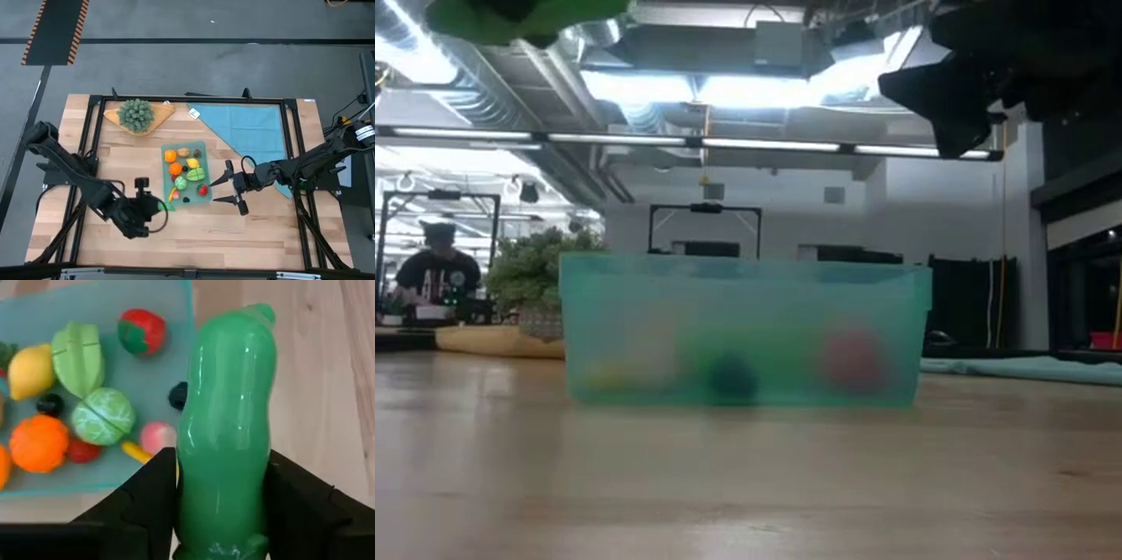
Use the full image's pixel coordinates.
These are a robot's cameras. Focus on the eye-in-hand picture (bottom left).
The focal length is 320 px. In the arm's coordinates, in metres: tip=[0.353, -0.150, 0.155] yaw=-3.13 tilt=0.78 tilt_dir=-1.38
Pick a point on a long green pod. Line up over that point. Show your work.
Long green pod: pixel (226, 426)
Where the gripper would land: (209, 465)
Offset right in the image ≈ 0.008 m
Offset up in the image ≈ 0.003 m
Image right, in the arm's axes = (cos(yaw), sin(yaw)) = (cos(-3.13), sin(-3.13)) = (-1.000, -0.012)
Image up, in the arm's axes = (-sin(yaw), cos(yaw)) = (0.012, -1.000)
Move = offset right × image right + offset up × image up = 0.008 × (-1.000, -0.012) + 0.003 × (0.012, -1.000) = (-0.008, -0.003) m
New position = tip + move = (0.353, -0.150) + (-0.008, -0.003) = (0.345, -0.153) m
Distance to move = √((-0.008)² + (-0.003)²) = 0.009 m
Lined up before the move (within 0.02 m)? 0.009 < 0.02, so yes
